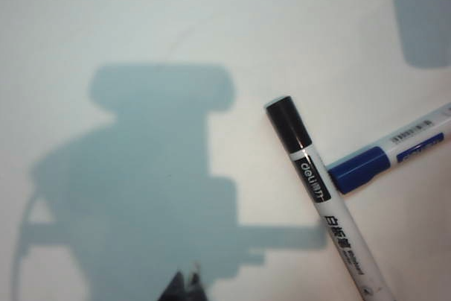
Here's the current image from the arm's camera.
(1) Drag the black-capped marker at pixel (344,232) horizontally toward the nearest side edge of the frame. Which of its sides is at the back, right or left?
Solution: left
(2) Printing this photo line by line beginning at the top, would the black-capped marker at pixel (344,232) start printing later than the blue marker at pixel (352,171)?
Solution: yes
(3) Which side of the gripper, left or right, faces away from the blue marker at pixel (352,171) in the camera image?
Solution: left
